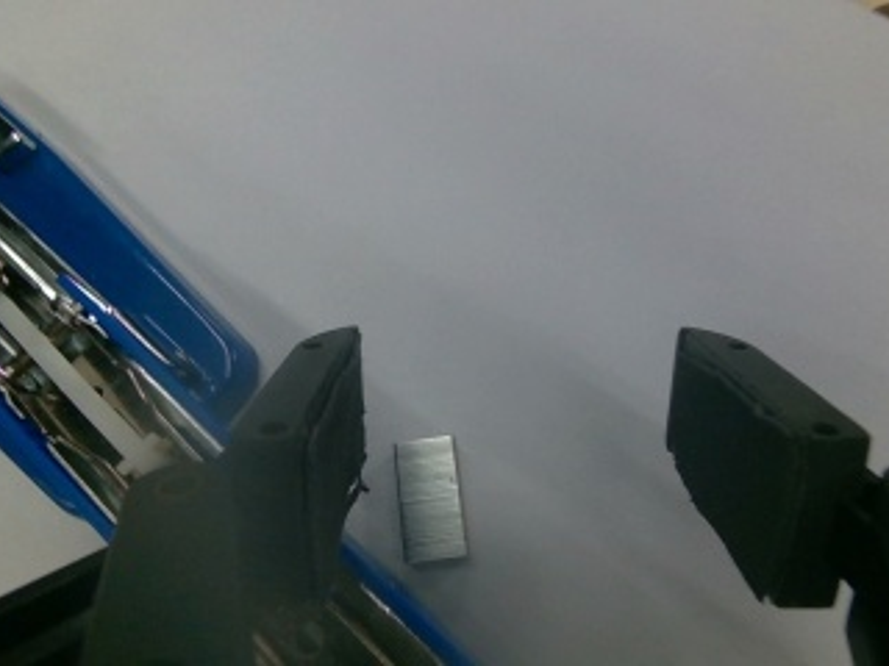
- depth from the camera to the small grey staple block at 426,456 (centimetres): 13
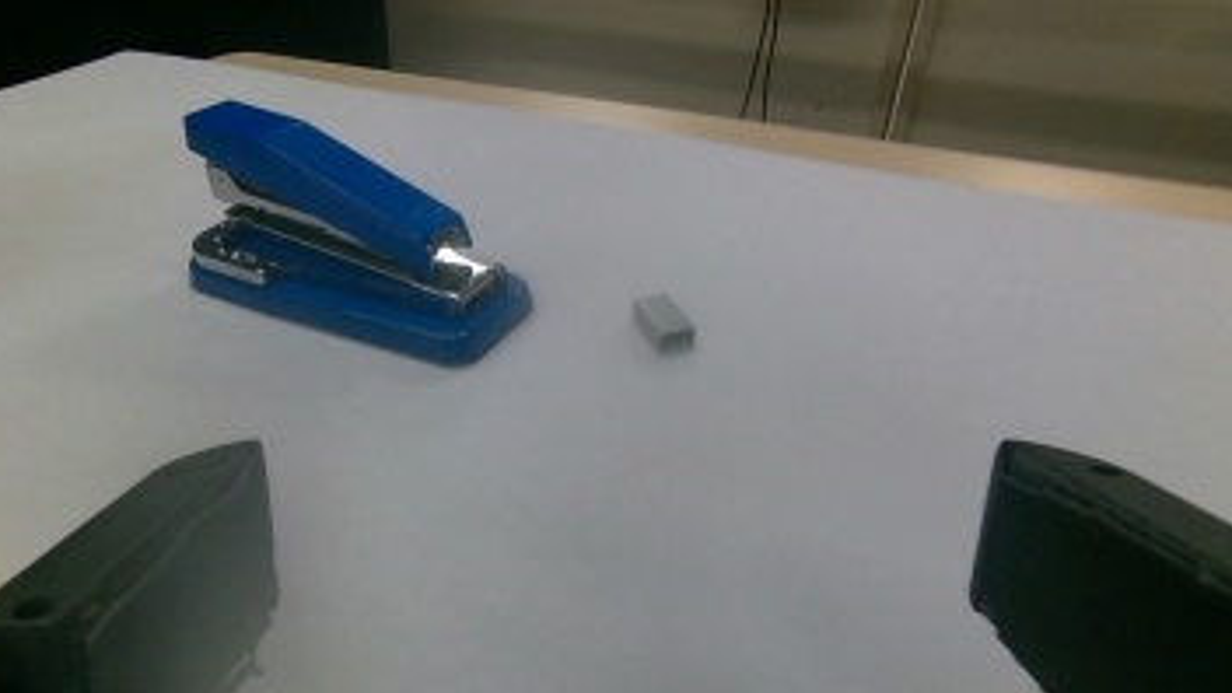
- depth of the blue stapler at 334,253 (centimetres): 27
